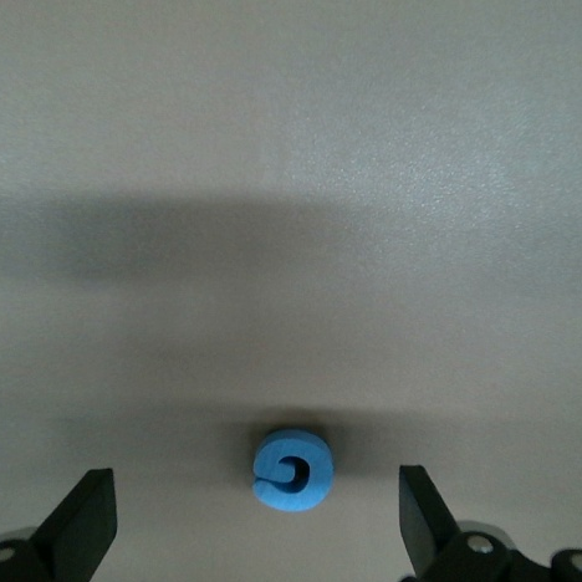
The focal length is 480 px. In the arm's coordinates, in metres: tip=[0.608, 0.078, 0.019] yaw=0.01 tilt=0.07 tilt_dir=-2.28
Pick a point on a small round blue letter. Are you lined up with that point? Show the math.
Small round blue letter: pixel (295, 469)
Going straight down, the gripper lands at: (260, 458)
Offset right in the picture ≈ 0.013 m
Offset up in the picture ≈ -0.006 m
Picture right, in the arm's axes = (cos(yaw), sin(yaw)) = (cos(0.01), sin(0.01)) = (1.000, 0.010)
Picture up, in the arm's axes = (-sin(yaw), cos(yaw)) = (-0.010, 1.000)
Move = offset right × picture right + offset up × picture up = 0.013 × (1.000, 0.010) + (-0.006) × (-0.010, 1.000) = (0.013, -0.006) m
Target = tip + move = (0.608, 0.078) + (0.013, -0.006) = (0.621, 0.072) m
Length of the move = √(0.013² + (-0.006)²) = 0.014 m
Lined up (within 0.02 m)? 0.014 < 0.02, so yes
